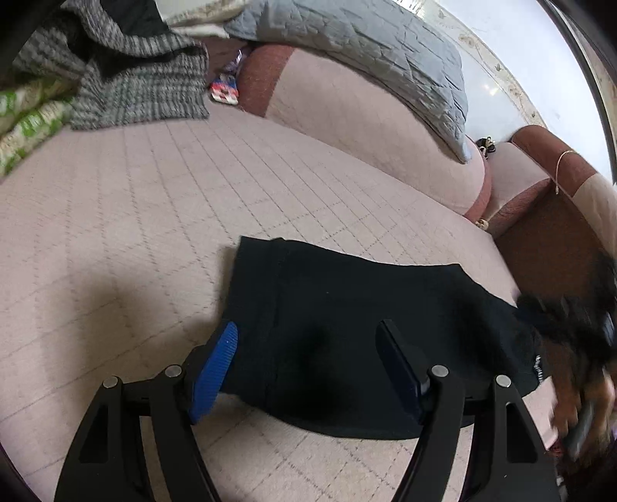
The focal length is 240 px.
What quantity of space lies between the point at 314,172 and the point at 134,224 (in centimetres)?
25.1

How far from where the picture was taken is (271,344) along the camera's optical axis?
0.14m

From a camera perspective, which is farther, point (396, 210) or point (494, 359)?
point (396, 210)

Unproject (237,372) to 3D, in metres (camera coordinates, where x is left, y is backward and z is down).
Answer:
(0.038, -0.117, 0.063)

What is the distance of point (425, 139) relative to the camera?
0.47 m

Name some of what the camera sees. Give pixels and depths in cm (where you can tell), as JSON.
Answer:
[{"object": "black pants", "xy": [424, 301], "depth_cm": 22.7}, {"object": "grey quilted blanket", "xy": [366, 50]}, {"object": "sofa backrest", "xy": [347, 128], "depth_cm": 46.4}, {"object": "brown armrest", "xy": [548, 232]}, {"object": "pink quilted sofa seat", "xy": [135, 232], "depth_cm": 15.2}, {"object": "small colourful packet", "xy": [226, 87], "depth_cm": 39.5}]

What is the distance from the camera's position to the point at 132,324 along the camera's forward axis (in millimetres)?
113

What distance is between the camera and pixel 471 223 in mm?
603

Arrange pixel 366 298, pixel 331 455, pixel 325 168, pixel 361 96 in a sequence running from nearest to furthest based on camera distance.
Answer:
pixel 331 455 < pixel 366 298 < pixel 325 168 < pixel 361 96

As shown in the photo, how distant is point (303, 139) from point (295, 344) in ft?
1.30

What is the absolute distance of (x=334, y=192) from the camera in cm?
31.5

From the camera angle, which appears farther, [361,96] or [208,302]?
[361,96]

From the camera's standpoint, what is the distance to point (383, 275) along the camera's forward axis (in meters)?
0.22

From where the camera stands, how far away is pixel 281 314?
14.9 cm

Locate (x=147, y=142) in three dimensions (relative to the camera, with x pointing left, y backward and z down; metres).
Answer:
(0.202, -0.224, -0.147)

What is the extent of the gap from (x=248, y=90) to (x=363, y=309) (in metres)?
0.49

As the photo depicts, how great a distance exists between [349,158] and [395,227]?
0.21 m

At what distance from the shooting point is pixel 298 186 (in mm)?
289
